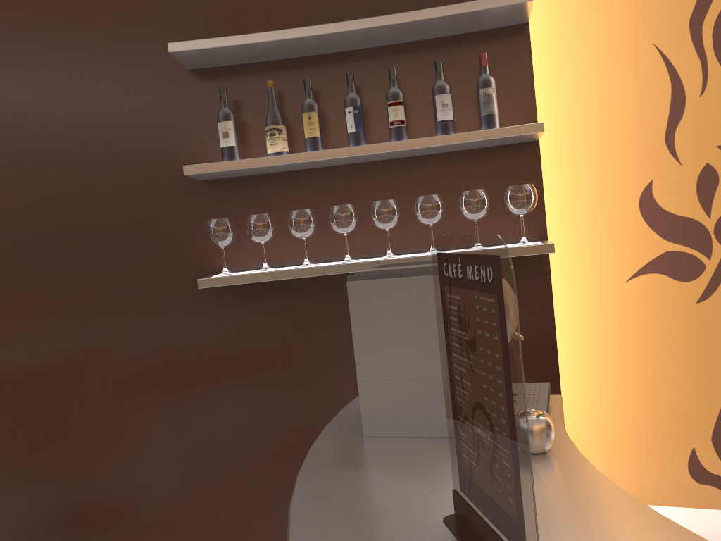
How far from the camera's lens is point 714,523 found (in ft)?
9.49

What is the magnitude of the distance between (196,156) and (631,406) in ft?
7.84

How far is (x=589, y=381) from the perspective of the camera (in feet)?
10.4

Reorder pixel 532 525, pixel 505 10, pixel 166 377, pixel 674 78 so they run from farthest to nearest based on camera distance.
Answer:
pixel 674 78 → pixel 166 377 → pixel 505 10 → pixel 532 525

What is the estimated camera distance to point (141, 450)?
2.60 meters

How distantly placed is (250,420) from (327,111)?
131cm

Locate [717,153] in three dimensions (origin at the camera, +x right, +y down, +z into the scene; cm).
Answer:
(164, -54, 286)

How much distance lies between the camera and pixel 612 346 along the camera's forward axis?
3.12 metres

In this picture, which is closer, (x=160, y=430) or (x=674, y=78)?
(x=160, y=430)

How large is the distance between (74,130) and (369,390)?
1861 millimetres

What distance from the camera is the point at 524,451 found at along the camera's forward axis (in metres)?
0.67

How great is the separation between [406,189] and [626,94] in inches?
50.7

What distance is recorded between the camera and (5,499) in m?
2.54

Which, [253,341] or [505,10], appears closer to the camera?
[505,10]

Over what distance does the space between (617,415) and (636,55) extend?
1759 mm

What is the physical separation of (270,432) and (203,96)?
141 cm

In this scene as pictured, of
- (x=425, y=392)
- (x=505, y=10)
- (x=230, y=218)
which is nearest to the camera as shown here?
(x=425, y=392)

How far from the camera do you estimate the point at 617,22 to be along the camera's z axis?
296 centimetres

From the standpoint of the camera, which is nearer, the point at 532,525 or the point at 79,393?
the point at 532,525

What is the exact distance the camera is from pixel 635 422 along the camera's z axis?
3.12m

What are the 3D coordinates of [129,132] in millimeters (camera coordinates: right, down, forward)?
(-934, -556, 2522)

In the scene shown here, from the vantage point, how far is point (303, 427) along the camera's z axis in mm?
2617

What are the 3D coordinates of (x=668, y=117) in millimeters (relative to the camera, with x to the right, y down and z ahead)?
(1441, -717, 2922)
